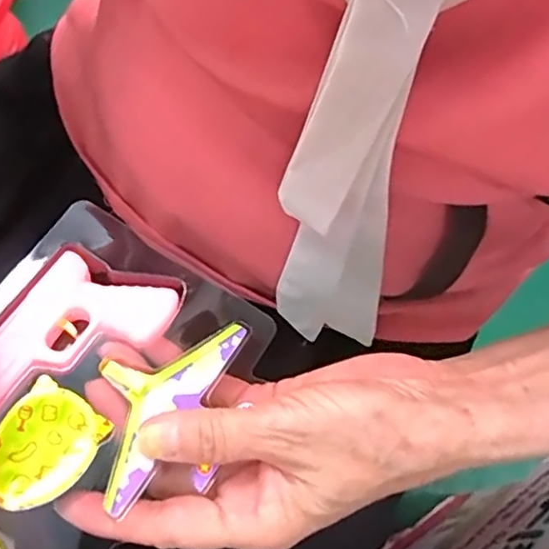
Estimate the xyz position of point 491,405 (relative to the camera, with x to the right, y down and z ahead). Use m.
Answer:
(0.079, 0.050, 0.243)

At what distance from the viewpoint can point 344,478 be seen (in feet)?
0.745

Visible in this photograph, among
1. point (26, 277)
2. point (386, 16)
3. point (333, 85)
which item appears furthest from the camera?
point (26, 277)

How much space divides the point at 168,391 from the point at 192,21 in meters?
0.150

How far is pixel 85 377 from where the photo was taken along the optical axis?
0.264 meters

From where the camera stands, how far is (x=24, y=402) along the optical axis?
0.239m

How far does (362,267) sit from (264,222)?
55mm

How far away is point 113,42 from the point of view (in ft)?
1.105

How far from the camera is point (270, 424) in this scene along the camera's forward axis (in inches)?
8.97

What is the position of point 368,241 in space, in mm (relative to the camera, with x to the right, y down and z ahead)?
(42, -14, 307)

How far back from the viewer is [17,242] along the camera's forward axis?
41.2 cm

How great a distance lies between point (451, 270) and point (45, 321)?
0.703 feet

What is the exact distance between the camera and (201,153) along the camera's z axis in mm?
319

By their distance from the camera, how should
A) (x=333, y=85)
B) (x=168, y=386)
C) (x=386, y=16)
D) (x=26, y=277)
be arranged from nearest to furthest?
(x=386, y=16), (x=333, y=85), (x=168, y=386), (x=26, y=277)

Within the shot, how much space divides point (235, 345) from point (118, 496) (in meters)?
0.083

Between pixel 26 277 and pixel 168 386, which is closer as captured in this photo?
pixel 168 386

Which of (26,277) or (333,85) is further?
(26,277)

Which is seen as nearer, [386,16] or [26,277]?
[386,16]

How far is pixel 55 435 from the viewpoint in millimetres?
238

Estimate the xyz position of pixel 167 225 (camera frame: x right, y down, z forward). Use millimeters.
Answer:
(-65, -28, 360)

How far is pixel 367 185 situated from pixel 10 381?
0.172m

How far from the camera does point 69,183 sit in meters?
0.405

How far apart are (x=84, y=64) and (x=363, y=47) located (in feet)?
0.746
